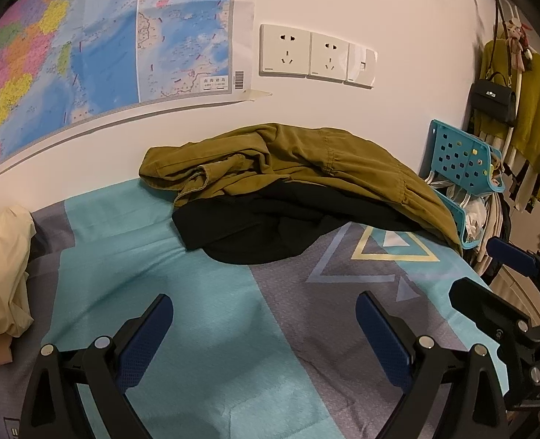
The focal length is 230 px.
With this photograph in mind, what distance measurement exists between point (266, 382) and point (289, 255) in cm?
14.4

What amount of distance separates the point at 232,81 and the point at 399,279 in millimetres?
365

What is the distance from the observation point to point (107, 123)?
0.841ft

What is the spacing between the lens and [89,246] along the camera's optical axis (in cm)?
24.8

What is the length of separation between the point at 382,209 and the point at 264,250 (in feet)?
0.59

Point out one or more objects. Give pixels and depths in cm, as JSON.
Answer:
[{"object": "olive garment", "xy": [299, 162], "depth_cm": 30.2}]

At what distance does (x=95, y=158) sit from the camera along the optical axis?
0.900 feet

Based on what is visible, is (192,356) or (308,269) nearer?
(192,356)

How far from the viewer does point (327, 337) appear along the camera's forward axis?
18.1cm

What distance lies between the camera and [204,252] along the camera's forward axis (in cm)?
26.0

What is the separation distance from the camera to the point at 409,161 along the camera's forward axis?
600 mm

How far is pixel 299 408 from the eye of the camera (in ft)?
0.42

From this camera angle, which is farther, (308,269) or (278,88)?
(278,88)

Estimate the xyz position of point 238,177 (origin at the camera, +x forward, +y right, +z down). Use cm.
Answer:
(29.0, -4.1, -5.5)

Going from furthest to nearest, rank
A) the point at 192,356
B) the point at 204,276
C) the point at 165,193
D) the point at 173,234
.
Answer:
the point at 165,193, the point at 173,234, the point at 204,276, the point at 192,356

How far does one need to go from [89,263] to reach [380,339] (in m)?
0.32

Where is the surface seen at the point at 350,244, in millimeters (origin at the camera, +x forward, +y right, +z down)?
(283, 106, 32)

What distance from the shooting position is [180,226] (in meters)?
0.26
